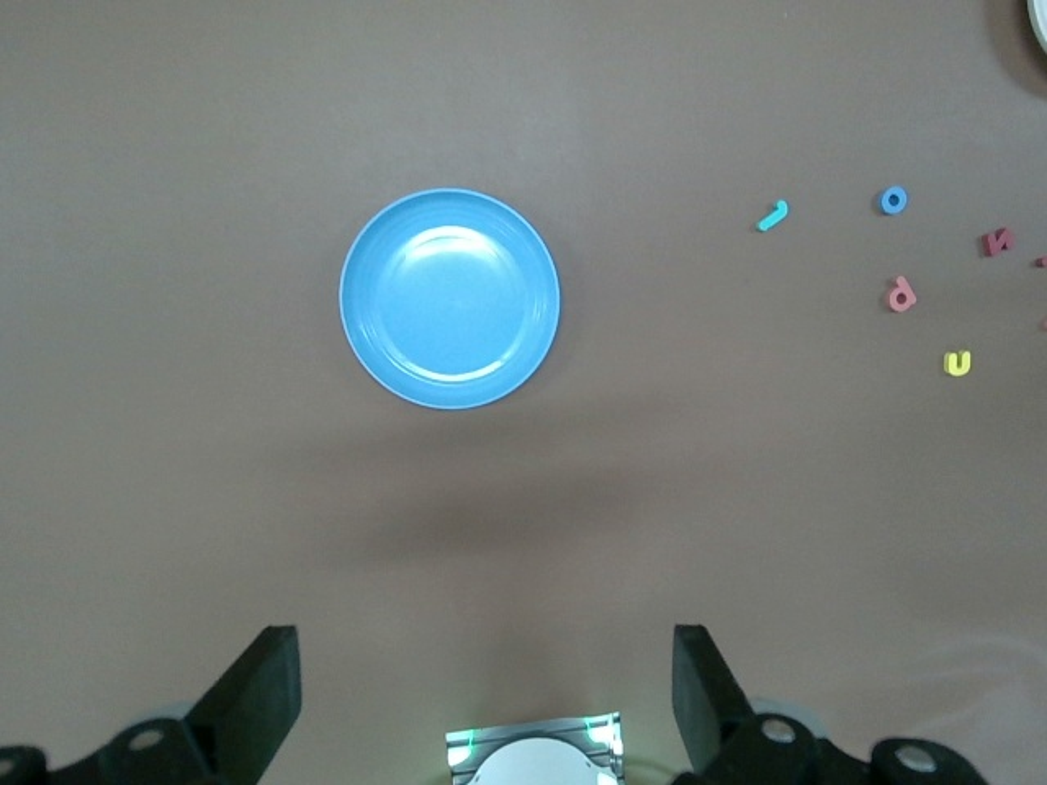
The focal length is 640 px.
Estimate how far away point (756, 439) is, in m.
0.648
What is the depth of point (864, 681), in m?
0.721
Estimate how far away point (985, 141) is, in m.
0.600
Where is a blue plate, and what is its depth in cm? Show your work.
Position in the image: (449, 293)
Endpoints: (449, 188), (449, 408)
Size in the image = 408 − 188 = 220 px
Physical size ≈ 19.7 cm
Depth = focal length × physical size / size in the image = 640 × 19.7 / 220 = 57.3 cm
